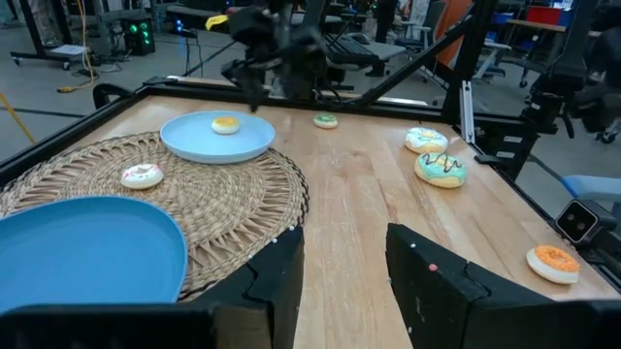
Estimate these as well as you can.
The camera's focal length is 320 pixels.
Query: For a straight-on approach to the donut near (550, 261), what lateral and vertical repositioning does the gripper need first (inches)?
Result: It needs 9.8 inches to the right and 5.8 inches down.
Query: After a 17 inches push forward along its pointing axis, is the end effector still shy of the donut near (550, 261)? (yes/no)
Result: no
